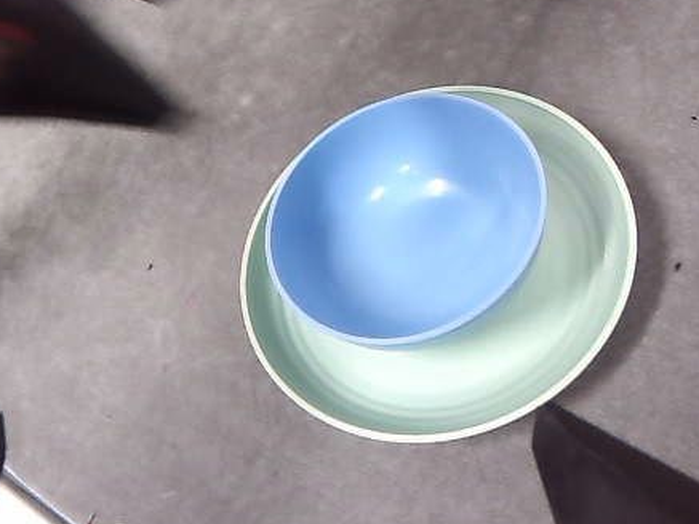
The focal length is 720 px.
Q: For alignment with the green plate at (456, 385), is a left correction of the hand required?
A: No
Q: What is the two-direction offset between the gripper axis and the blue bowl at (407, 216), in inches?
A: right: 3.0, down: 2.1
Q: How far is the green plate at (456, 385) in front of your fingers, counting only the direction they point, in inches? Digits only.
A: 7.8
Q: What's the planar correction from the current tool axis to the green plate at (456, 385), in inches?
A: right: 3.5, down: 4.4
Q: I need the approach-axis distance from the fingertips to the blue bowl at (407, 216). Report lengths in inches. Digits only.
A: 11.0
